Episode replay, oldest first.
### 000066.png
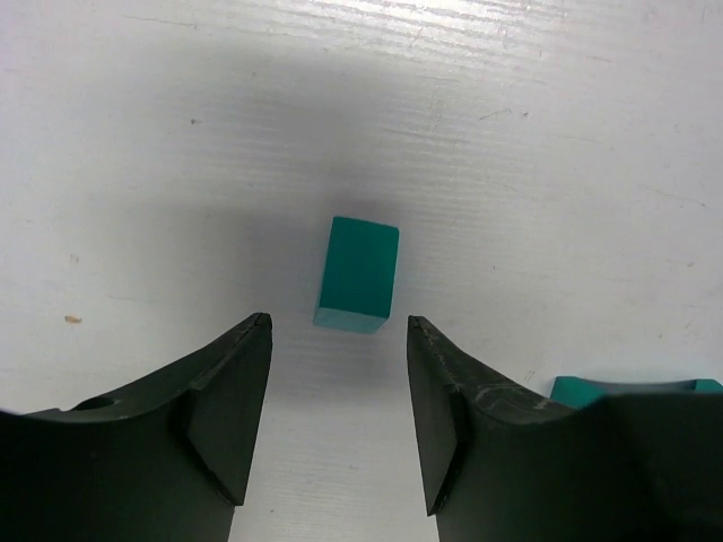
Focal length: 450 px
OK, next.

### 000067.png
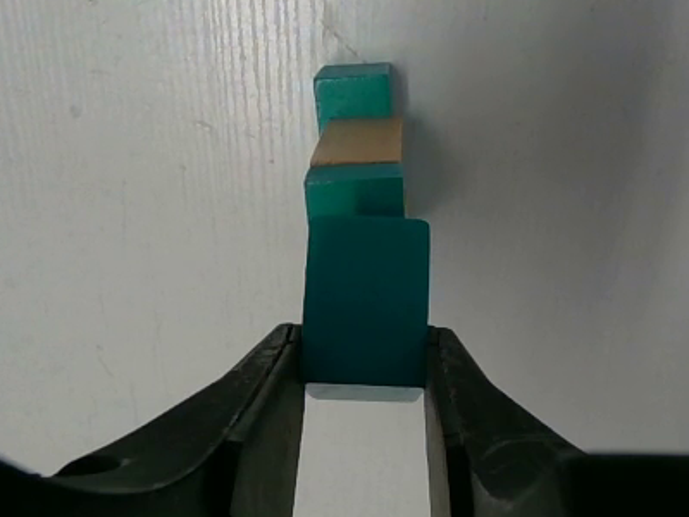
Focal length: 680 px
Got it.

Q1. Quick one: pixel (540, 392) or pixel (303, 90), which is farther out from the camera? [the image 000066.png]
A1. pixel (540, 392)

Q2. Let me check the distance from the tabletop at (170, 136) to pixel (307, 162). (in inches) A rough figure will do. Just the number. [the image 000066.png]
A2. 2

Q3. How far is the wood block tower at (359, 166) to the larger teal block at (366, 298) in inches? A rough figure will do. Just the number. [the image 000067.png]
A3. 2

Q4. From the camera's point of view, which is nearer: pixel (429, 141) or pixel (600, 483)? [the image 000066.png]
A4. pixel (600, 483)

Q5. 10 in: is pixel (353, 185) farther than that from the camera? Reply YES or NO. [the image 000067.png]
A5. NO.

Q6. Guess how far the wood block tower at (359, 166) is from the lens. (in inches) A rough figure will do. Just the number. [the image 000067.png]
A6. 7

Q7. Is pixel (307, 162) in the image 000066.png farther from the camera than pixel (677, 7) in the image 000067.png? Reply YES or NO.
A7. NO.

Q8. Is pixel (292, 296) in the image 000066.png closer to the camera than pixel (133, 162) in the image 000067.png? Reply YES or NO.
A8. YES.

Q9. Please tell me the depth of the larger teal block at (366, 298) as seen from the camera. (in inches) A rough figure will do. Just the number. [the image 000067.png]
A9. 6

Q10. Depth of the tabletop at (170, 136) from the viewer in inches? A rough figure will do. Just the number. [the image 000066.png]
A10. 6

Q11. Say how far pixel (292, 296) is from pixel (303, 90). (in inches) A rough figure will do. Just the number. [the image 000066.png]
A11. 3

